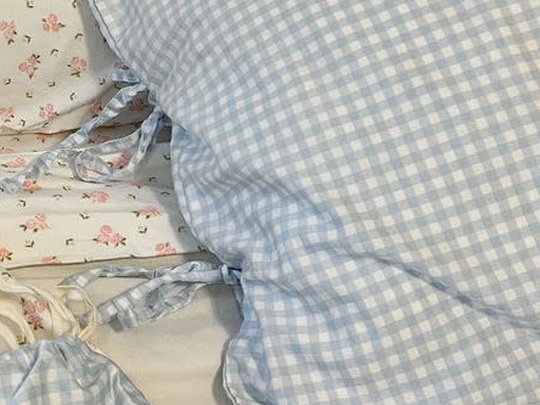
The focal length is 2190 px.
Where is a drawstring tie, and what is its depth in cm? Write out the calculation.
Pixel: (153, 288)
Edge pixels: (65, 286), (240, 274)
Size in pixels = sqrt((240 - 65)**2 + (286 - 274)**2) = 175 px
Real size ~ 13.6 cm
Depth = focal length * real size / size in pixels = 2190 * 13.6 / 175 = 170.2 cm
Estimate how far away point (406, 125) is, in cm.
158.5
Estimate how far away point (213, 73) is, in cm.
168.2
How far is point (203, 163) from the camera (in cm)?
168.4
